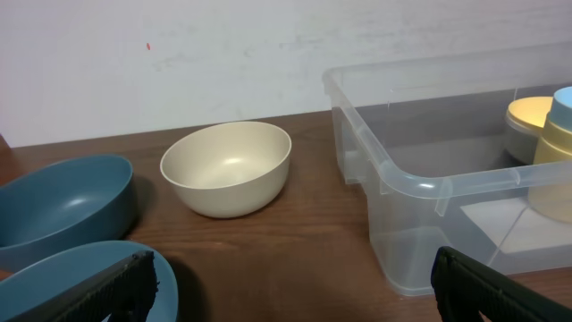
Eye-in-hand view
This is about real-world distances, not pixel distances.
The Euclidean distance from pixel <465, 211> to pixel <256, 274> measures 19.4 cm.
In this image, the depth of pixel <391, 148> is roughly 45.7 cm.
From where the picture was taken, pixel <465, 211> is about 19.6 cm away.
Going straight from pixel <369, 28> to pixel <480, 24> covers 21.5 cm.
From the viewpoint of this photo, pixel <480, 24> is 54.6 cm away.
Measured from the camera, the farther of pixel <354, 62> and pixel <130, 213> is pixel <354, 62>.
